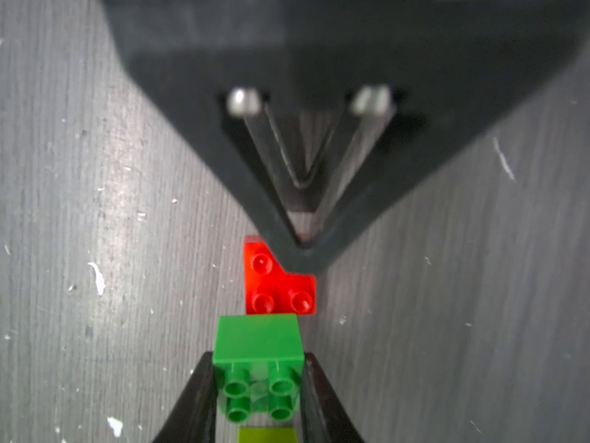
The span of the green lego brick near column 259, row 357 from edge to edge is 30 mm.
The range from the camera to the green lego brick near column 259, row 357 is 85 mm.
